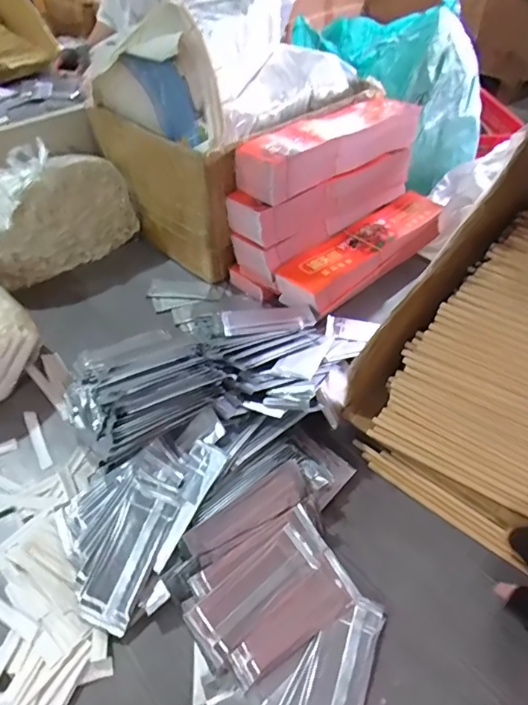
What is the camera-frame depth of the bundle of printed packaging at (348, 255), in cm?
80.1
